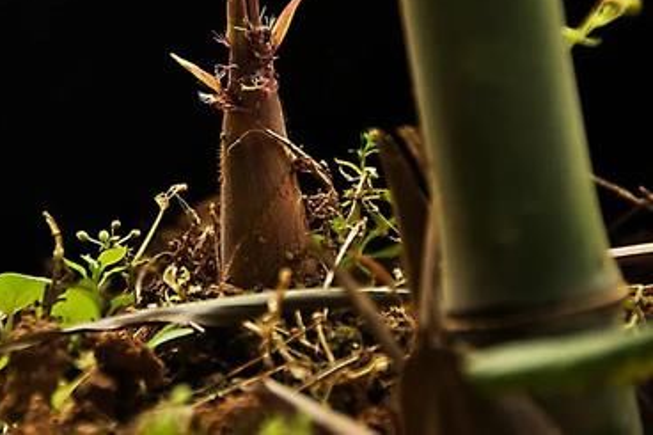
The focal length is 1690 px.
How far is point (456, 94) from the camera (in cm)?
38.7
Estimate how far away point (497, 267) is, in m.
0.385
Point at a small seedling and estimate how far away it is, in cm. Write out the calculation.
Pixel: (362, 212)
Edge pixels: (361, 265), (364, 134)
Apparent span = √((364 - 361)² + (265 - 134)²) = 131 px
Actual span ≈ 4.3 cm
Distance = focal length × actual span / apparent span = 1690 × 4.3 / 131 = 55.5 cm
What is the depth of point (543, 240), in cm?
38.4
